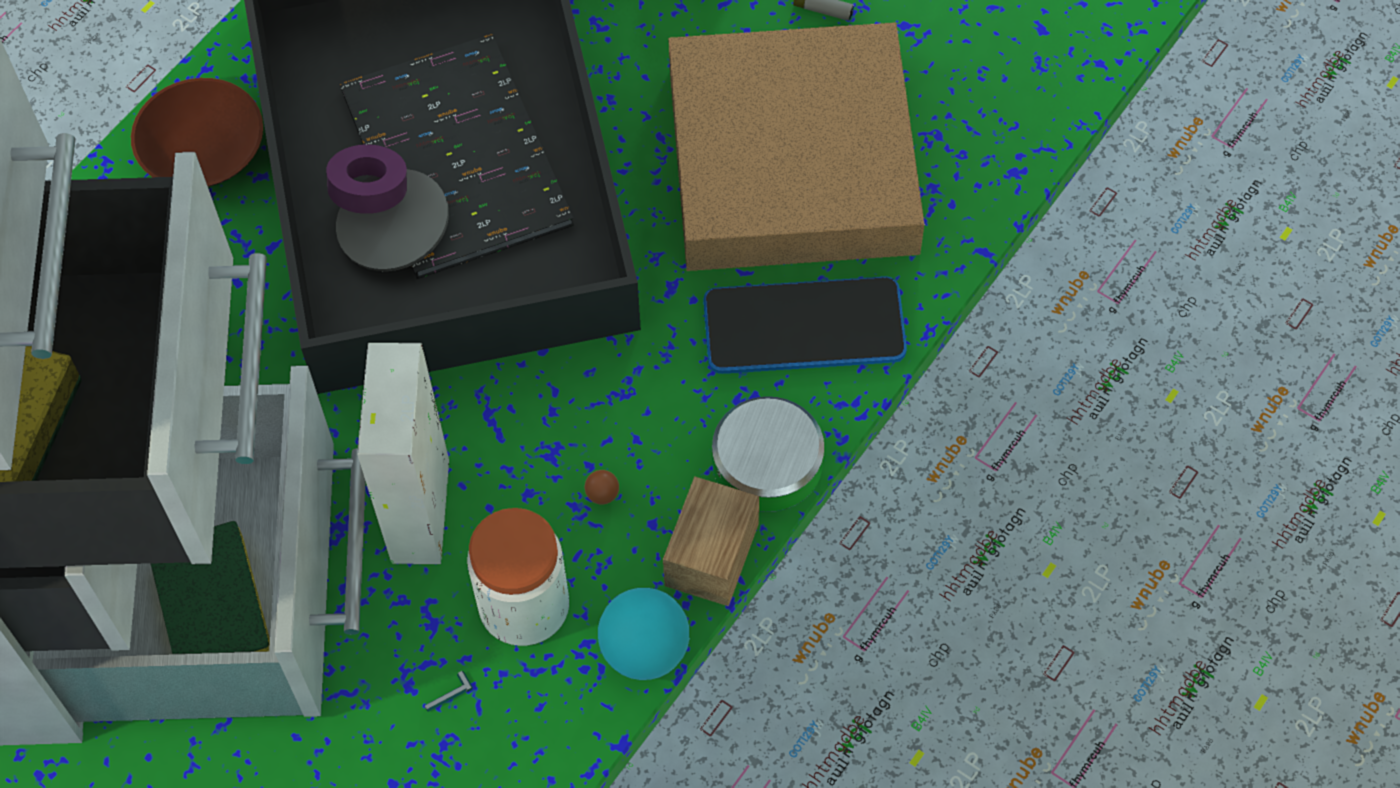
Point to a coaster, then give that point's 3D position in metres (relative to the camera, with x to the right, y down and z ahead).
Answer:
(396, 227), at (-0.244, -0.134, 1.905)

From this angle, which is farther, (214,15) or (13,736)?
(214,15)

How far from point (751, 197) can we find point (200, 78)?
0.474 meters

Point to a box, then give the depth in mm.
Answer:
(404, 452), 1625 mm

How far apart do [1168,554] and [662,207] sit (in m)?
1.044

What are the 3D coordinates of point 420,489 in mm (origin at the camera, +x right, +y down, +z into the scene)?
(-197, 67, 1673)

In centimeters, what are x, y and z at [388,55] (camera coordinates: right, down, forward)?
(-26.3, -28.6, 200.5)

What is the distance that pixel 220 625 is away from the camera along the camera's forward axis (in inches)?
68.10

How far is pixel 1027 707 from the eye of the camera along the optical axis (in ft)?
8.716

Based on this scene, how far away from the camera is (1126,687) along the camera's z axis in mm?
2666

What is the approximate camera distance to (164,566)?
5.748 ft

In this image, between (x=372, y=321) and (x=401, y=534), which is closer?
(x=401, y=534)

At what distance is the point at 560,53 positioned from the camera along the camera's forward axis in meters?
2.004

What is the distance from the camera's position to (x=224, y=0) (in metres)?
3.121

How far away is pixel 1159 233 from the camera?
2941 mm

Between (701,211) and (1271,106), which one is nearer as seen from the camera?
(701,211)

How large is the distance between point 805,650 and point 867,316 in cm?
88.7

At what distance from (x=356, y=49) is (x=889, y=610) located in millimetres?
1022

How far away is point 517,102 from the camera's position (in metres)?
1.968
